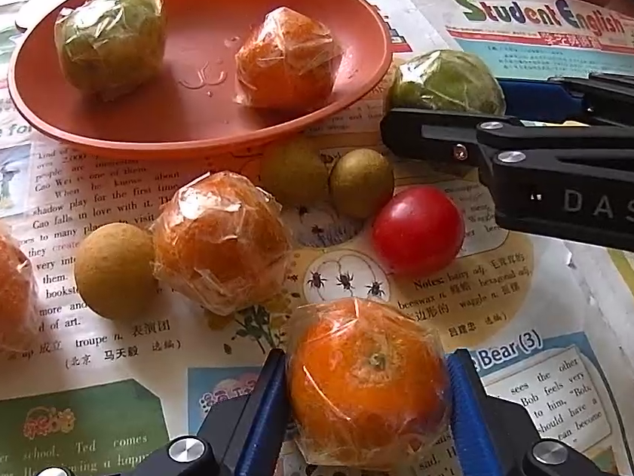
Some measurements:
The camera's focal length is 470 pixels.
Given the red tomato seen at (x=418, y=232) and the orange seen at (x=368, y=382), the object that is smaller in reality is the red tomato.
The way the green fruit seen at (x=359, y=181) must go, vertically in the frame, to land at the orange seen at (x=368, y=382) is down.
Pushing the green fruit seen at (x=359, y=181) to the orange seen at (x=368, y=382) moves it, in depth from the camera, closer
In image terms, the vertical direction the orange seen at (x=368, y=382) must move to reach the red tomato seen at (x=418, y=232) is up.
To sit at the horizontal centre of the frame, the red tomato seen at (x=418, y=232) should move left.
